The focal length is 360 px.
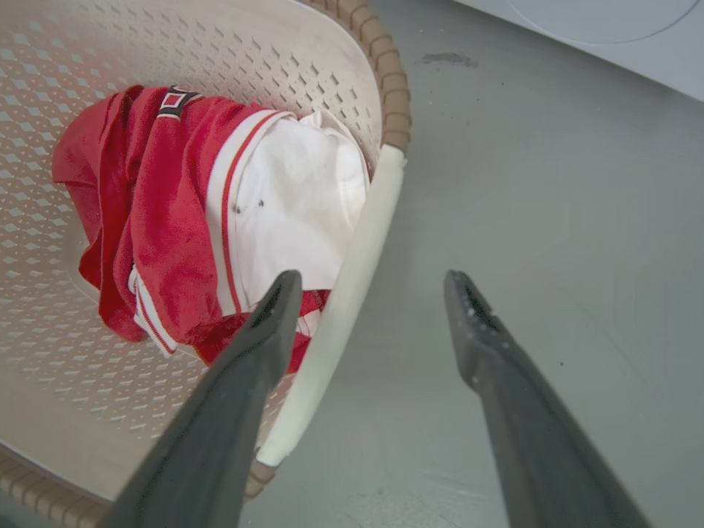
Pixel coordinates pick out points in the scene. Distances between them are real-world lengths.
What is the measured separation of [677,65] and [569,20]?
0.076 m

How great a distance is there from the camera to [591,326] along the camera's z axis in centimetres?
27.5

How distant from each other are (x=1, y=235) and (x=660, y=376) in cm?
52.8

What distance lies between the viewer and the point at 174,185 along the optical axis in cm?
24.7

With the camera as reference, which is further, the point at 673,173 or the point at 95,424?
the point at 673,173

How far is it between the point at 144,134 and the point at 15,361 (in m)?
0.172

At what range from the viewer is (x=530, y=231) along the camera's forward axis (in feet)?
0.949

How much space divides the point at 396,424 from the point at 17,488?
0.716 feet

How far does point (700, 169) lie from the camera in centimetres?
27.4

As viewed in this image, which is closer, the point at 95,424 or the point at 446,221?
the point at 95,424

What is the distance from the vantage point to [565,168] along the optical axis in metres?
0.290

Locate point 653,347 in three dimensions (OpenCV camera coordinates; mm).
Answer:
(234, 65, 266)

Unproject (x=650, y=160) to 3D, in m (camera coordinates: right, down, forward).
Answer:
(0.245, -0.085, 0.281)

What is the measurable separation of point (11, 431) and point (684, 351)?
432 millimetres

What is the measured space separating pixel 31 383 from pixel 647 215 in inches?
17.49

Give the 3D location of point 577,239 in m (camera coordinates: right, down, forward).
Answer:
(0.182, -0.020, 0.284)

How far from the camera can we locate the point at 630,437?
0.857 ft

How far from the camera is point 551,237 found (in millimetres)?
286

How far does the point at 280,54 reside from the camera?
21.1 centimetres

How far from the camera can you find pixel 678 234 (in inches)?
10.72
